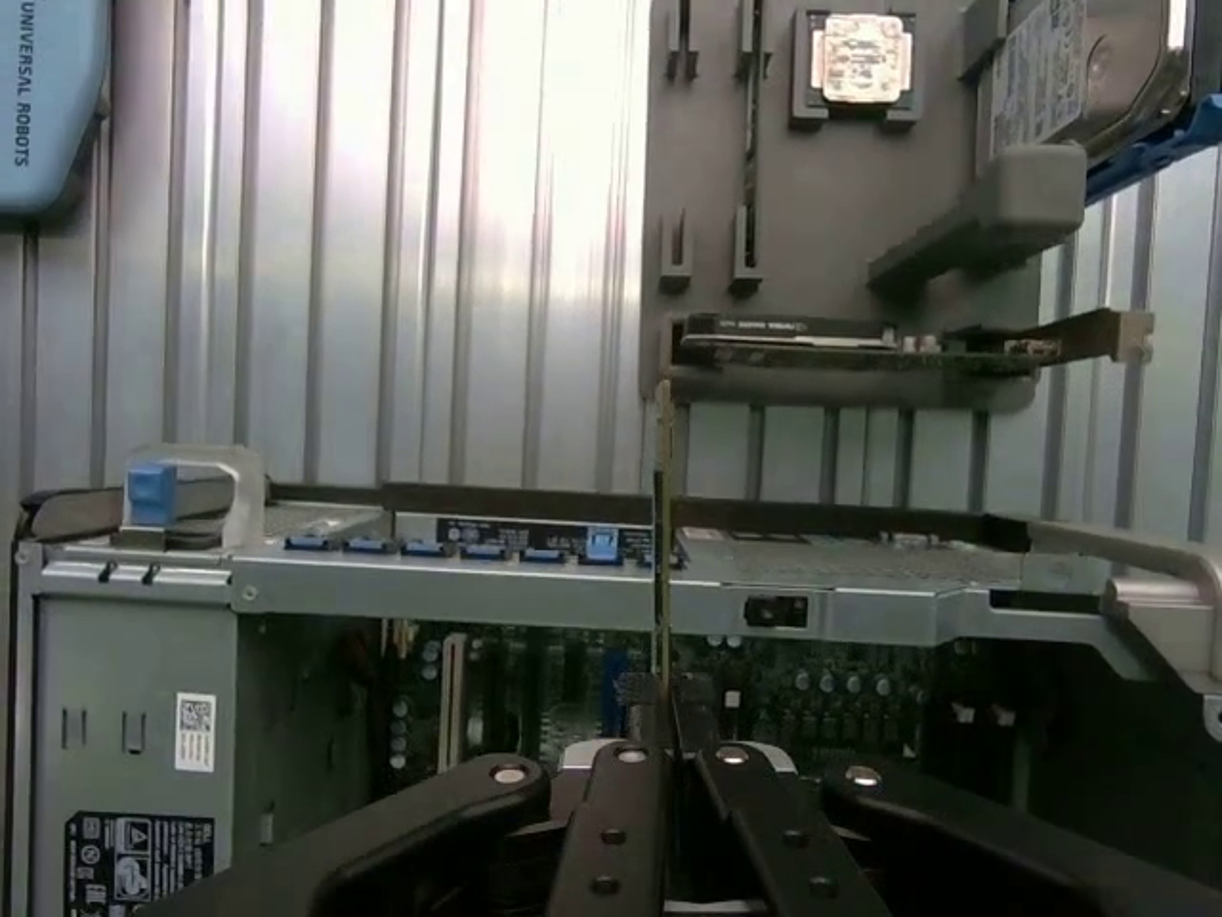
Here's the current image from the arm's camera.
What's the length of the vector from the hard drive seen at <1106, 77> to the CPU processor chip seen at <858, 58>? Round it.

Around 13 centimetres, point to point.

